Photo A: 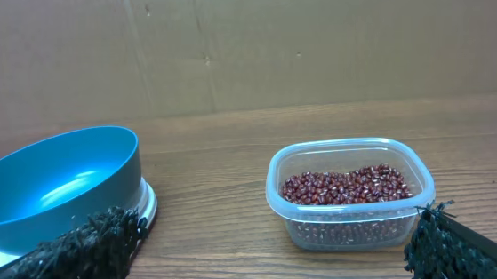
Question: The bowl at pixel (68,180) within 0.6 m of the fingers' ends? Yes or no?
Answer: Yes

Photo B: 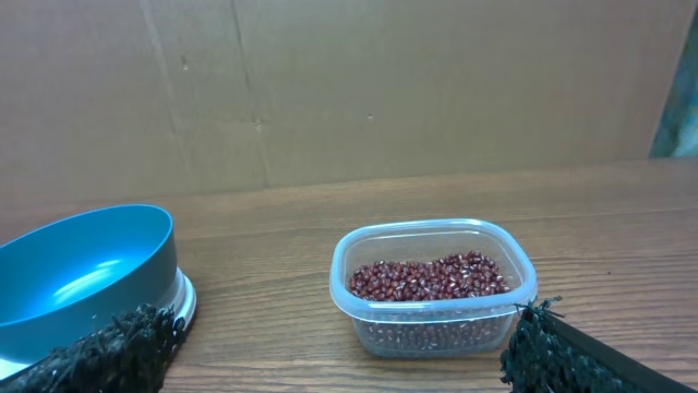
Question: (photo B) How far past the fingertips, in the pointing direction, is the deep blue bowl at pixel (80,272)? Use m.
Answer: 0.226

